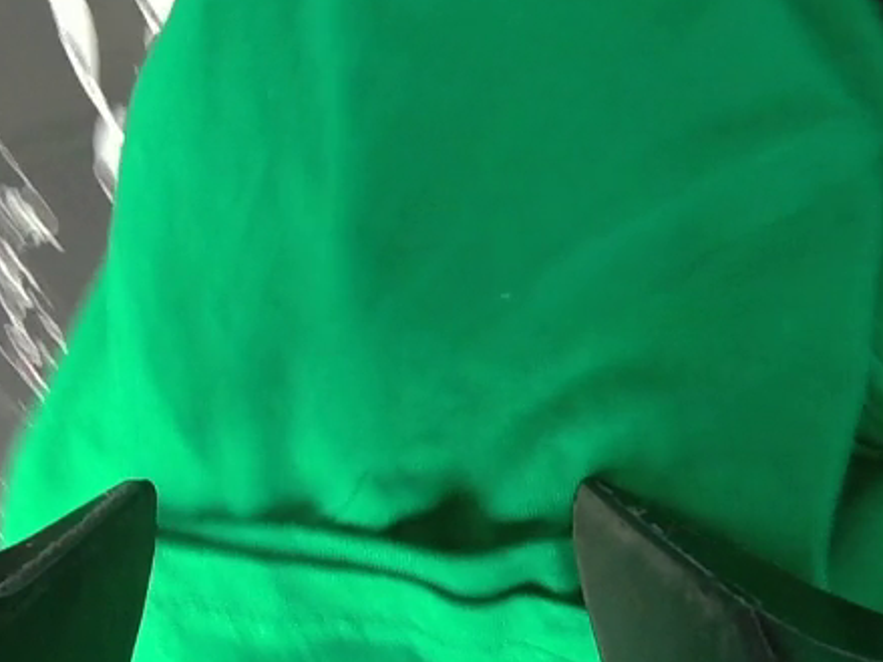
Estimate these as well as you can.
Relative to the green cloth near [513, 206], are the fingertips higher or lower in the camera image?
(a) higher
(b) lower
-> (b)
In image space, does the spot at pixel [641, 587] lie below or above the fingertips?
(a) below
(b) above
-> (a)
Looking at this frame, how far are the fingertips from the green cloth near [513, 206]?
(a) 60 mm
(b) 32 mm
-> (a)
